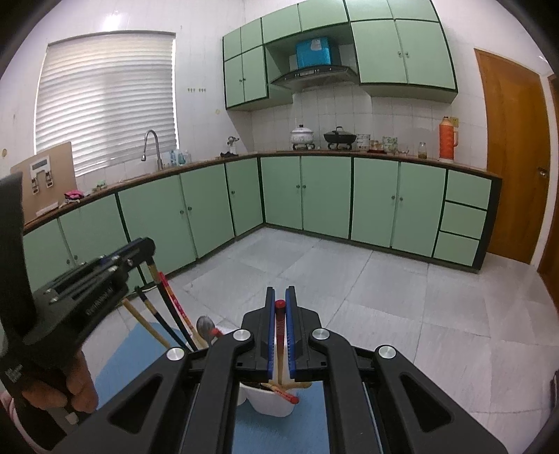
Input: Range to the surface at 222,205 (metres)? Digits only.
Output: 1.78
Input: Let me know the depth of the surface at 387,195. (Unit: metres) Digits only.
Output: 1.44
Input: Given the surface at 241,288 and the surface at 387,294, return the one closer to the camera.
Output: surface at 387,294
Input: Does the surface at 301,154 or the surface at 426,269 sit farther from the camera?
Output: surface at 301,154
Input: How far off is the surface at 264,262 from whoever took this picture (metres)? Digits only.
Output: 1.65
